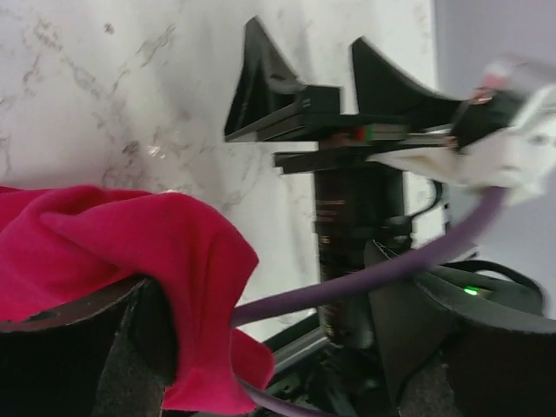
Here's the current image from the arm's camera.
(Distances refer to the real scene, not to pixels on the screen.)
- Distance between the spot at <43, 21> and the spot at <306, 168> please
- approx 19.8 centimetres
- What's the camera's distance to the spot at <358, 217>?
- Depth: 18.9 centimetres.
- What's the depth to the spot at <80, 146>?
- It's roughly 24.3 centimetres from the lens.
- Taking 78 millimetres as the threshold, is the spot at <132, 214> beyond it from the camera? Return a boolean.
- true
